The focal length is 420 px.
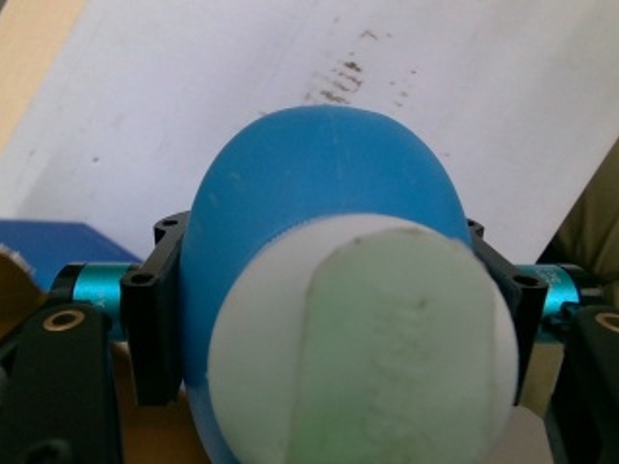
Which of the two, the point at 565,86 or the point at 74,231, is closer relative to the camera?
the point at 74,231

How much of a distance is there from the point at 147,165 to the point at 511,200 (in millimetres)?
345

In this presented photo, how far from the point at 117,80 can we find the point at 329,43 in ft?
0.693

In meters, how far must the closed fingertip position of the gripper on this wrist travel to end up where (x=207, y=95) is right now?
0.332

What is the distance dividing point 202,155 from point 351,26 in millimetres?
186

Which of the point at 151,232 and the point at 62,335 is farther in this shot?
the point at 151,232

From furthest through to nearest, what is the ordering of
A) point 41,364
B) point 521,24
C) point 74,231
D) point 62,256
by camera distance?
1. point 521,24
2. point 74,231
3. point 62,256
4. point 41,364

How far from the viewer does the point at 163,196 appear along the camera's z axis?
0.401 meters

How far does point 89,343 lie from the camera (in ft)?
0.210

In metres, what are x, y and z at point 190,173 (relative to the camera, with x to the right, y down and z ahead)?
(-0.116, -0.057, 0.399)

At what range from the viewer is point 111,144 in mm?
400

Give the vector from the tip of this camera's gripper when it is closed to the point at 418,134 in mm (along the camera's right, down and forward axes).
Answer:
(99, -97, 285)

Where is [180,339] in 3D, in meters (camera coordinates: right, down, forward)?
(-0.027, 0.023, 0.087)

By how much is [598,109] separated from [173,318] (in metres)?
0.441

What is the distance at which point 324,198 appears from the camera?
3.04 inches

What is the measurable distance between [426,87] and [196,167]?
229mm

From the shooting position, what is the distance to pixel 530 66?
395mm

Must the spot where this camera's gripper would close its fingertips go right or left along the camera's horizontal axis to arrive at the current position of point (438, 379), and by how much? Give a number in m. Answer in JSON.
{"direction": "right", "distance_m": 0.017}

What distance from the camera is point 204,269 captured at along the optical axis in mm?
82

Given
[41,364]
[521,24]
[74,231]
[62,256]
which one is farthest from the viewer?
[521,24]

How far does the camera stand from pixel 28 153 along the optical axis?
401 millimetres

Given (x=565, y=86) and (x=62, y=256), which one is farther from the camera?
(x=565, y=86)

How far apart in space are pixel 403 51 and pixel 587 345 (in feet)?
1.237

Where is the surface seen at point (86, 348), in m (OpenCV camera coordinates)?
(-0.035, 0.018, 0.063)

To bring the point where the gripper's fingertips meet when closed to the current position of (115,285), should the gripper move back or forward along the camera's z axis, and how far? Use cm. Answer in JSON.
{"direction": "back", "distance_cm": 3.1}

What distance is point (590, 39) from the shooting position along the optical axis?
394 millimetres

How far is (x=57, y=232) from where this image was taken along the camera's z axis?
32.8 cm
